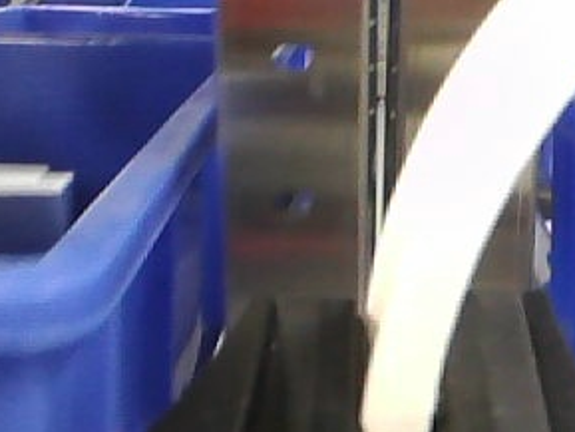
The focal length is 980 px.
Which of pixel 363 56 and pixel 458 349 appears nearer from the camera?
pixel 458 349

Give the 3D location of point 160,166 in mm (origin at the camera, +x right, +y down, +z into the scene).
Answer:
(-39, -15, 305)

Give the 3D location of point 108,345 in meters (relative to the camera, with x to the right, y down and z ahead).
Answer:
(-0.049, 0.035, 0.285)

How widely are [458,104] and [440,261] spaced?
0.02 meters

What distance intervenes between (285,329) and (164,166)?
0.20 meters

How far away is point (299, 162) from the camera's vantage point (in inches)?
12.89

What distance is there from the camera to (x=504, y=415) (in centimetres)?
9.0

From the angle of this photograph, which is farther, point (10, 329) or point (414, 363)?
point (10, 329)

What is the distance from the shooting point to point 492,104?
0.340ft

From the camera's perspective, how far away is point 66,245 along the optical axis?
272 millimetres

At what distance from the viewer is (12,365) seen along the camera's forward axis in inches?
10.18

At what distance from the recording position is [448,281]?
0.10m

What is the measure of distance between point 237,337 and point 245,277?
25.4 cm

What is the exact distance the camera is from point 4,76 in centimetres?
73.7

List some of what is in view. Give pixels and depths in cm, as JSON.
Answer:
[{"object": "PVC pipe", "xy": [562, 26], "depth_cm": 10.1}]

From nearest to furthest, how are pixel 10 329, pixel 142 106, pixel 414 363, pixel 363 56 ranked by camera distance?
pixel 414 363, pixel 10 329, pixel 363 56, pixel 142 106

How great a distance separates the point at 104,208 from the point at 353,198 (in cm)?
8.8

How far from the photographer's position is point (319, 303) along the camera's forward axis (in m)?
0.11
